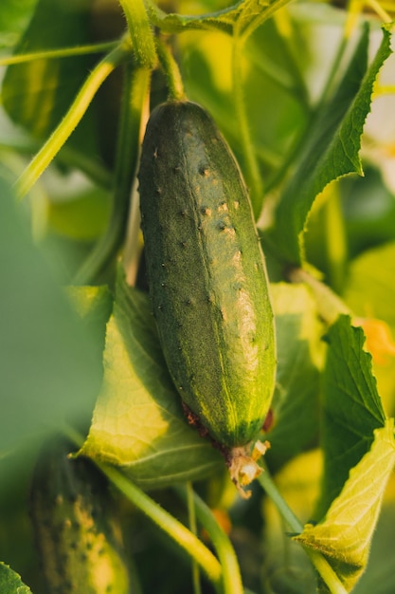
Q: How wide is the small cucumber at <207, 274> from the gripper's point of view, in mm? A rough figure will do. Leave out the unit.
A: 36
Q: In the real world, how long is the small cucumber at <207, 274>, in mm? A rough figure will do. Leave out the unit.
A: 113
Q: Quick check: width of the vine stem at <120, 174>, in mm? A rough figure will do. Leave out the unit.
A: 7
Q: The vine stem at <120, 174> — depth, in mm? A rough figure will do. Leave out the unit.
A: 431
